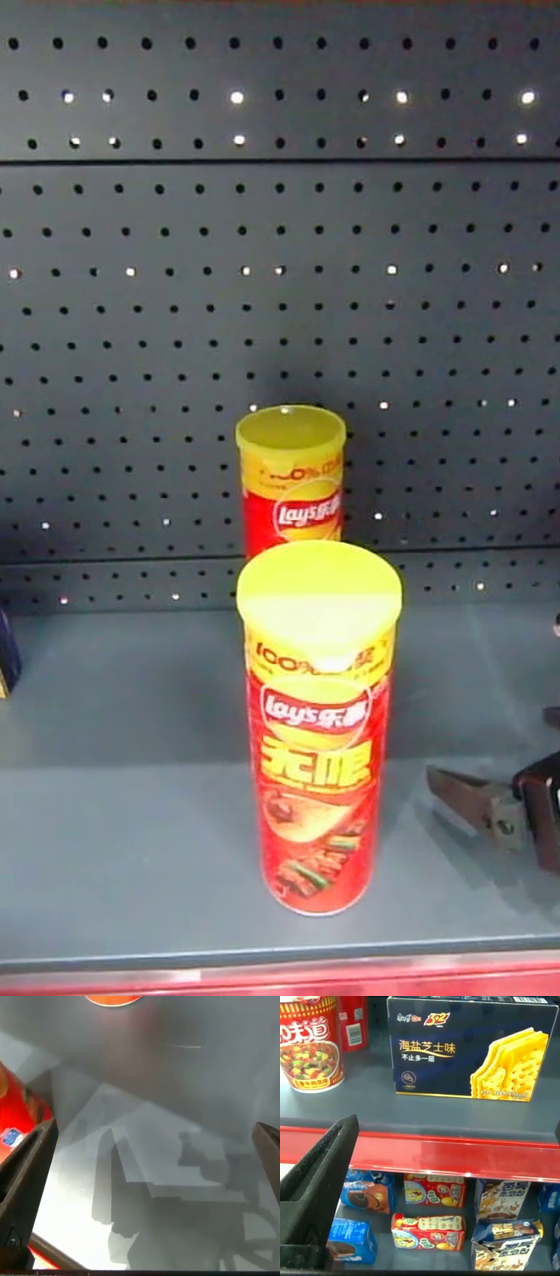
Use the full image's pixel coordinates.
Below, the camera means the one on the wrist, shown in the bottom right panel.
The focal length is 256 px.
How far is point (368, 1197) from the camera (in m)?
0.582
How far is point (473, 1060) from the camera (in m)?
0.254
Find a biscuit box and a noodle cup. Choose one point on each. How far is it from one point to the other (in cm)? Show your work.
Biscuit box: at (470, 1047), depth ≈ 24.6 cm
Noodle cup: at (301, 1042), depth ≈ 25.1 cm
Difference across the image ≈ 16.7 cm
Depth difference = 25.1 − 24.6 = 0.5 cm
Distance = √(difference across the image² + depth difference²) = √(16.7² + 0.5²) = 16.7 cm
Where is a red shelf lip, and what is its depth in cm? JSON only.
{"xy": [453, 1154], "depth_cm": 24.0}
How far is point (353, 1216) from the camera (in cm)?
58.8
